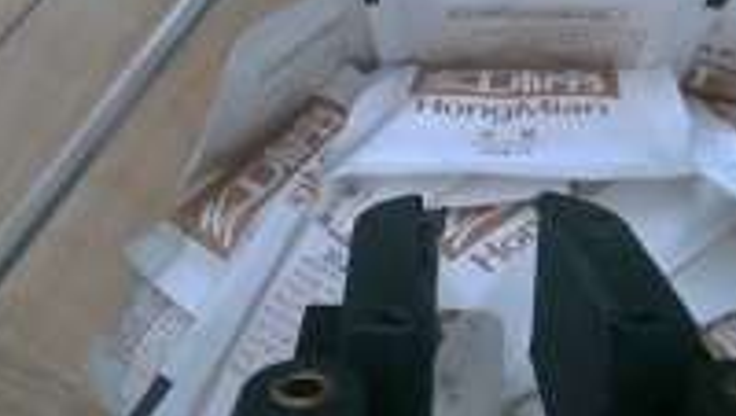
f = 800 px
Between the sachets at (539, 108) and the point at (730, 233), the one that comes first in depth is the point at (730, 233).
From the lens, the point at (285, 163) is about 16.5 centimeters away.
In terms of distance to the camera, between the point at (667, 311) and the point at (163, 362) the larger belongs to the point at (163, 362).
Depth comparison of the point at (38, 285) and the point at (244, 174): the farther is the point at (38, 285).
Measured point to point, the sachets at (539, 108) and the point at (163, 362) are 8.9 centimeters apart.
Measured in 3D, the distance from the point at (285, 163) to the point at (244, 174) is 0.9 centimeters.
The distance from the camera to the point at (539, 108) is 15.7 centimeters.
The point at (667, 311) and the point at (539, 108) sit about 8.7 centimeters from each other.
